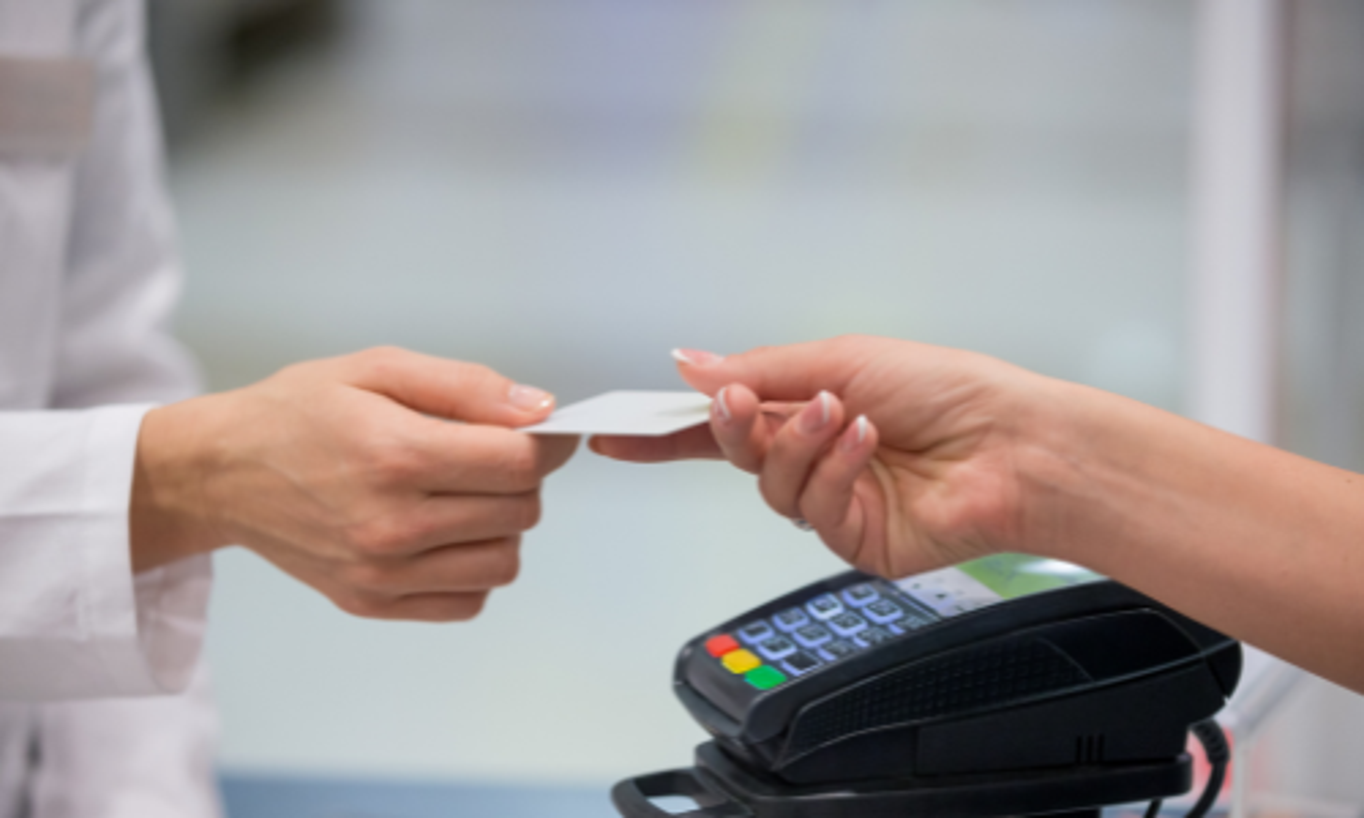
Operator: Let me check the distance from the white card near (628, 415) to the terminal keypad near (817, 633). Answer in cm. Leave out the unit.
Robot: 9.4
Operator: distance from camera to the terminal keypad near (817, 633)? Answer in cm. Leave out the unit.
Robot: 42.3
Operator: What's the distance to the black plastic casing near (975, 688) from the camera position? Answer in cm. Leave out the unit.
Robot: 40.4
